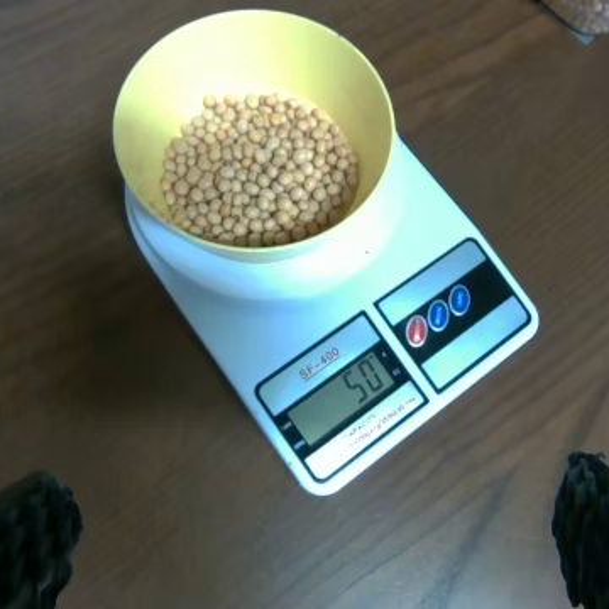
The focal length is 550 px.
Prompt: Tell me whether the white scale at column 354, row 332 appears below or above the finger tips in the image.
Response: above

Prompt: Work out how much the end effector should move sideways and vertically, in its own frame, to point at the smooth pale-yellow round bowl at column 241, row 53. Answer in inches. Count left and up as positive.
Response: [1.4, 2.6]

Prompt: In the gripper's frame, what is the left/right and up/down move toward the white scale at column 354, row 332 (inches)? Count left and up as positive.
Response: [-0.8, -2.3]

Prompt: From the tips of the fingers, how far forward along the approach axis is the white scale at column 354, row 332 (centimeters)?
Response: 16.8

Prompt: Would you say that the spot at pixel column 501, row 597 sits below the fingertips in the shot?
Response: yes

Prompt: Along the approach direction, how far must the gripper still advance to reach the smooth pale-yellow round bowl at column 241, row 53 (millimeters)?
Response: 219

